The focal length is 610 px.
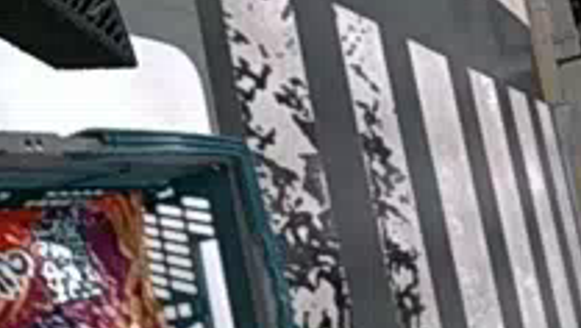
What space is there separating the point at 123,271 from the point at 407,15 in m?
3.08

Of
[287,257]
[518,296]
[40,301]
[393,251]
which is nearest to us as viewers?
[40,301]

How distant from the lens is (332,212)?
2172 millimetres

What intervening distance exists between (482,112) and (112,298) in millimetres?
3888

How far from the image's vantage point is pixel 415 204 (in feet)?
9.04

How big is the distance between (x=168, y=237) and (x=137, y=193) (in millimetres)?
38

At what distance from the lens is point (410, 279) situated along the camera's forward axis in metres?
2.52

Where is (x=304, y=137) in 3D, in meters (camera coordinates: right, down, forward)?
(0.054, -0.090, 2.147)

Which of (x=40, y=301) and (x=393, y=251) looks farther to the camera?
(x=393, y=251)

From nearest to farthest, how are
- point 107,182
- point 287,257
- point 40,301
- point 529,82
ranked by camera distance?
point 40,301
point 107,182
point 287,257
point 529,82

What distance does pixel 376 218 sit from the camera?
2.43m

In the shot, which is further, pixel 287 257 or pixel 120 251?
pixel 287 257

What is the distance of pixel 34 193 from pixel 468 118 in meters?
3.56

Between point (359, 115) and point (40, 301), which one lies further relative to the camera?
point (359, 115)

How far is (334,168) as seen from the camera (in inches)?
88.97

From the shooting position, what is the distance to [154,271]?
1.447 feet

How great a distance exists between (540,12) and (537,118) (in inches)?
53.11

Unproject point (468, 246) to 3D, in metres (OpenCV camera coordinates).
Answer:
(0.968, 0.446, 3.180)

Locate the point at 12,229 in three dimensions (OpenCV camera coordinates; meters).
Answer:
(-0.148, 0.036, 0.335)

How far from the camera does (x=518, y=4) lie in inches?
225.59

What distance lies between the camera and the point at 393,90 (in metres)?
2.87

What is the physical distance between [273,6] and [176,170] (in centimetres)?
188.1

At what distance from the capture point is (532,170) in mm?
4686
